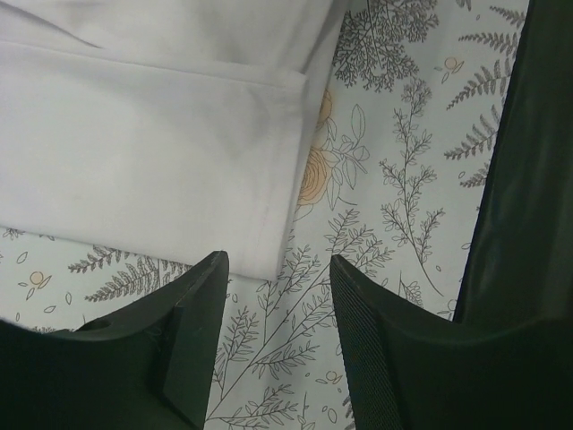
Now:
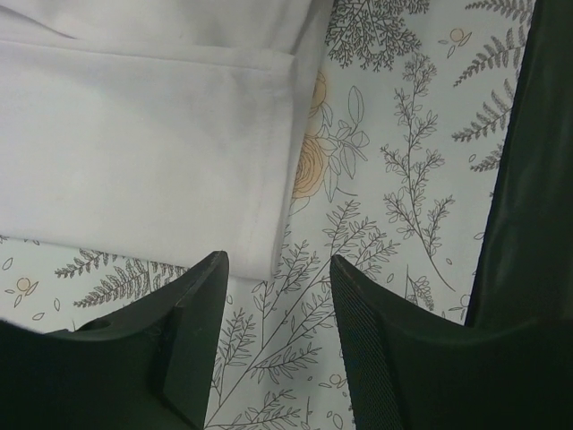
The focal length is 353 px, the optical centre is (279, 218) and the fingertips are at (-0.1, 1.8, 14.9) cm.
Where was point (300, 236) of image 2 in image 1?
[303, 240]
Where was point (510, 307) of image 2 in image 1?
[492, 312]
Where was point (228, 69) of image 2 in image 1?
[245, 84]
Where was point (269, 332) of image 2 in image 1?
[270, 330]
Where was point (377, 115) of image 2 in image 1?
[377, 131]
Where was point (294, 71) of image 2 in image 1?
[306, 89]
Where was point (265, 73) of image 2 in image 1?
[280, 89]
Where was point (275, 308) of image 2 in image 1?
[277, 307]
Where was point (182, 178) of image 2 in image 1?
[195, 182]
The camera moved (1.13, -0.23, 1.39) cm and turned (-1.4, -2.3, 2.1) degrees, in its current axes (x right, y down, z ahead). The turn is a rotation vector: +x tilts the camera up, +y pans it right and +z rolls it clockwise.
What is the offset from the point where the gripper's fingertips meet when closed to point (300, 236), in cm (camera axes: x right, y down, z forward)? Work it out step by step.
In image 1: (303, 240)
Lens distortion: small
Corrected for the turn = (303, 240) rotated by (1.4, 2.3, -2.1) degrees = (318, 230)
Parallax in x = 318 - 300 = 18 px
Pixels from centre = 318 - 279 = 39 px
Depth = (focal length * move right - pixels from centre * move ahead) / parallax = (353 * 1.13 - 39 * 1.39) / 18 = (398.89 - 54.21) / 18 = 344.68 / 18 = 19.1 cm
Right of the camera = (x - centre x) * depth / focal length = (300 - 279) * 19.1 / 353 = 1.1 cm
Down from the camera = (y - centre y) * depth / focal length = (236 - 218) * 19.1 / 353 = 1.0 cm
Offset = (right, down, depth) - fingertips = (1.1, 1.0, 19.1) - (-0.1, 1.8, 14.9) = (1.2, -0.8, 4.2) cm
Between the fingers? no
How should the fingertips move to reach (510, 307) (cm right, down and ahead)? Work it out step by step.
In image 1: (492, 312)
Lens distortion: small
Corrected for the turn = (492, 312) rotated by (1.4, 2.3, -2.1) degrees = (514, 297)
Parallax in y = 297 - 307 = -10 px
Pixels from centre = 297 - 218 = 79 px
Depth = (focal length * move down - pixels from centre * move ahead) / parallax = (353 * (-0.23) - 79 * 1.39) / (-10) = (-81.19 - 109.81) / (-10) = -191 / (-10) = 19.1 cm
Right of the camera ≈ 12.7 cm
Down from the camera ≈ 4.9 cm
Offset = (right, down, depth) - fingertips = (12.7, 4.9, 19.1) - (-0.1, 1.8, 14.9) = (12.8, 3.1, 4.2) cm
Between the fingers? no
